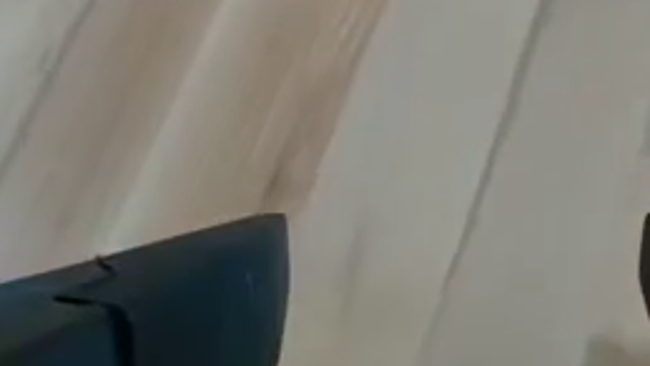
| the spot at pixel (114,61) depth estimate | 228 mm |
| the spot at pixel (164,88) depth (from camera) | 228 mm |
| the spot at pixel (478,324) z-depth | 225 mm |
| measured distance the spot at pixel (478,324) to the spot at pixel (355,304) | 34 mm |
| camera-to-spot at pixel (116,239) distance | 219 mm |
